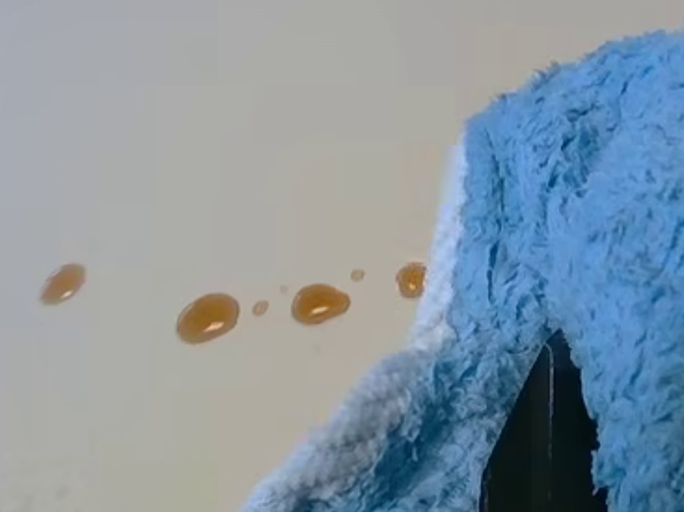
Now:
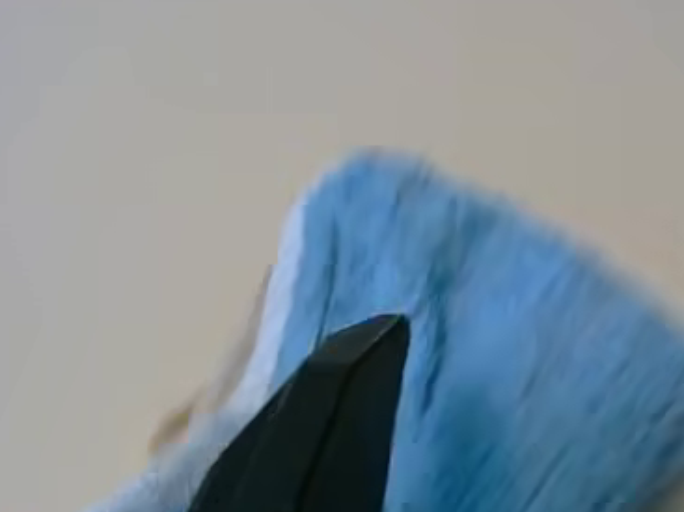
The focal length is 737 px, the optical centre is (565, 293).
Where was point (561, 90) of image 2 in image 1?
out of view
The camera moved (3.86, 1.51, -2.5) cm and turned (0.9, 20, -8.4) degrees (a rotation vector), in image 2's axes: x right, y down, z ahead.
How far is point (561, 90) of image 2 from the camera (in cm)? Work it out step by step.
Same point in image 1: out of view, so can't triangulate
Depth by eye: about 23.4 cm
